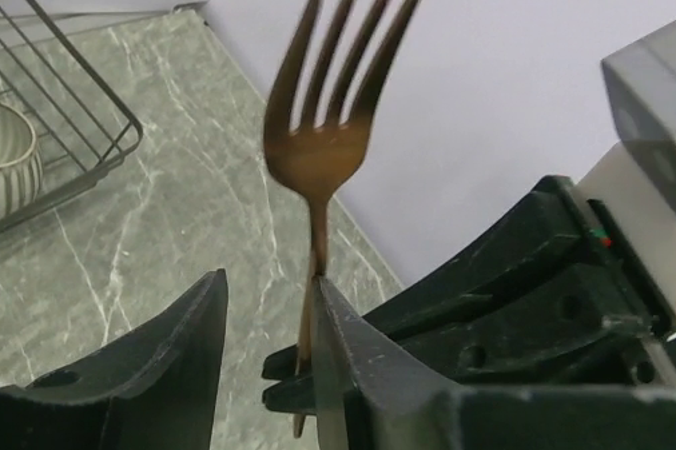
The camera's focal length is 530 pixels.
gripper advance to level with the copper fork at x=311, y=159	0.011 m
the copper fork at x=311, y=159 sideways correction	0.011 m right
